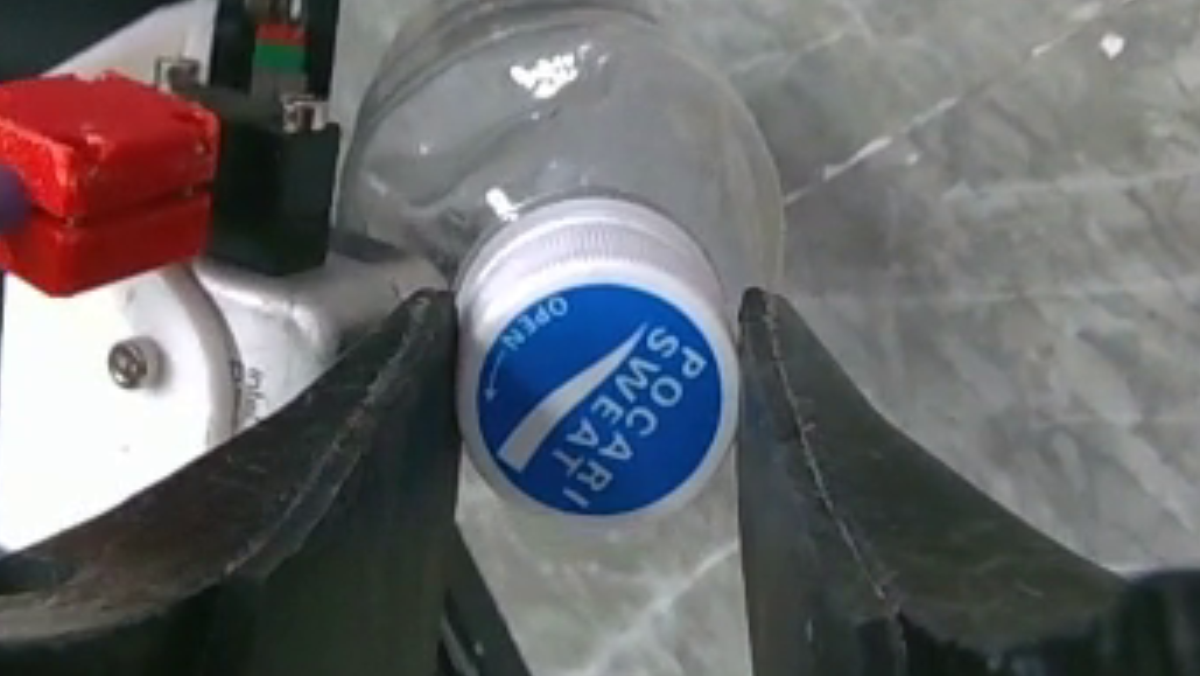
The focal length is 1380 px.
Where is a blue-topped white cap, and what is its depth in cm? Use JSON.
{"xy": [600, 376], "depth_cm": 13.5}
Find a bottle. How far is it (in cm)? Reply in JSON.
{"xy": [593, 260], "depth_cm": 13.3}
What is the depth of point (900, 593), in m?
0.071
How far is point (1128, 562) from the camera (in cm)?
36.8
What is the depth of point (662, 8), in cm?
41.3
